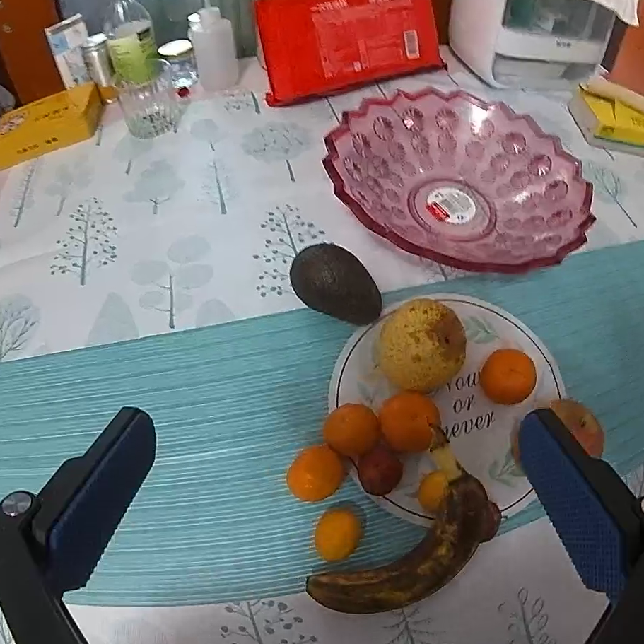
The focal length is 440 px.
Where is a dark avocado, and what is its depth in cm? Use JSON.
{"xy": [332, 280], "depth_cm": 34.7}
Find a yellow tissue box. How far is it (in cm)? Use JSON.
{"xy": [61, 121], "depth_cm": 50.6}
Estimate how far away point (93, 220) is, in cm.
44.7
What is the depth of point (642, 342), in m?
0.362
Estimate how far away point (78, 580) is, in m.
0.062
